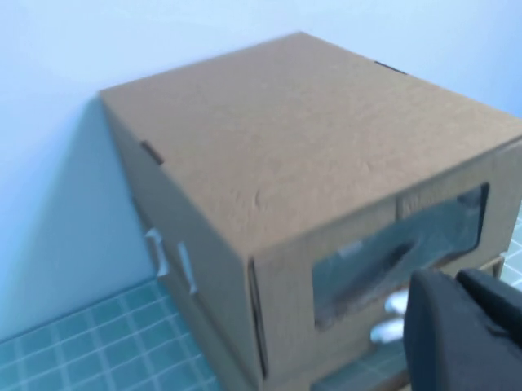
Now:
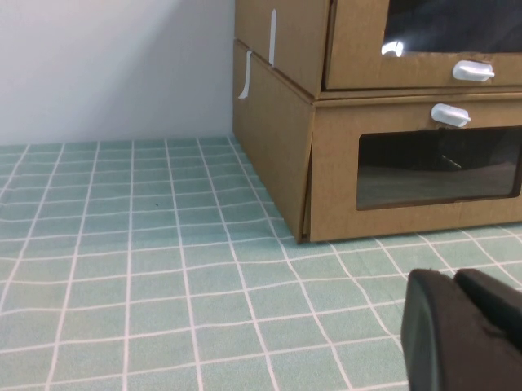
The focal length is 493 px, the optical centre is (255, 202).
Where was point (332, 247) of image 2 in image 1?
out of view
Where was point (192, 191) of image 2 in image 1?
out of view
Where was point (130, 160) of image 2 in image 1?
[58, 370]
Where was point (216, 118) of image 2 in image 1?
[135, 269]
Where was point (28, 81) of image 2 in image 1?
out of view
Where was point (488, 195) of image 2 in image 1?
hidden
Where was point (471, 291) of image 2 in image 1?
on the gripper
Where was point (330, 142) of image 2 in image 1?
out of view
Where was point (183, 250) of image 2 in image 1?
out of view
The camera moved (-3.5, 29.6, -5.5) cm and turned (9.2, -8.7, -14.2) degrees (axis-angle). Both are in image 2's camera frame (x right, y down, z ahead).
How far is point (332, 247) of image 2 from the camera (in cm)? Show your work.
Match in image 1: out of view, so can't triangulate
Estimated depth: about 46.8 cm
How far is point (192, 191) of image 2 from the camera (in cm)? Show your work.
Match in image 1: out of view, so can't triangulate
Estimated depth: about 56.5 cm
